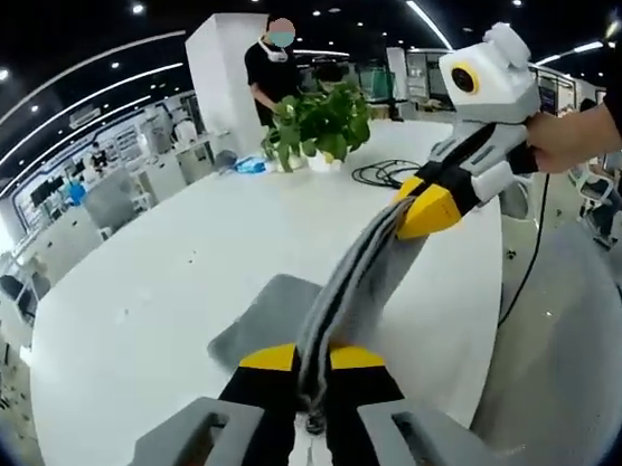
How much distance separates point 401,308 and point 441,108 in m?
6.715

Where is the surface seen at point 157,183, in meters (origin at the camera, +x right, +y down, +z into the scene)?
(-1.696, -0.543, 2.174)

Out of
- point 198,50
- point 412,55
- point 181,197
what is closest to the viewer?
point 181,197

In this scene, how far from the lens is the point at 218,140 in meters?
3.127

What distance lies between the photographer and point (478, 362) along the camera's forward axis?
0.212 metres

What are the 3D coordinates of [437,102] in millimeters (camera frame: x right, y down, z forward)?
(3341, -3529, 4964)

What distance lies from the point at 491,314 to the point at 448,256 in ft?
0.471

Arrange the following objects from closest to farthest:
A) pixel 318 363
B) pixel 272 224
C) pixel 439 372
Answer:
pixel 318 363, pixel 439 372, pixel 272 224

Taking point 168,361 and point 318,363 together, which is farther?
point 168,361

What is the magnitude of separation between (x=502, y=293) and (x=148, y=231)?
984 mm

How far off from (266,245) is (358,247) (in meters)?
0.375

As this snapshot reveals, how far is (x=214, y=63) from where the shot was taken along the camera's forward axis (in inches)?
101.07

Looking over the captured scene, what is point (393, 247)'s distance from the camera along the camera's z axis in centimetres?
16.7

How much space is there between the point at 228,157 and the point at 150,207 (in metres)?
1.612

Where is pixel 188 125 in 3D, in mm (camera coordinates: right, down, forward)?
(-1715, -1489, 2740)

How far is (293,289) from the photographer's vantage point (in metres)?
0.382

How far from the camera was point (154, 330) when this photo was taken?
341mm

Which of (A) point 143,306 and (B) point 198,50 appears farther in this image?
(B) point 198,50

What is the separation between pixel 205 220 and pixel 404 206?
0.628 metres

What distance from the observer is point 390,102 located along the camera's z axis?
5.465 feet

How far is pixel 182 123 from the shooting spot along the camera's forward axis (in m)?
2.778

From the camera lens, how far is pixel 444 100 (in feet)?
15.734

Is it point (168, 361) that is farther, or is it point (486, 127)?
point (168, 361)
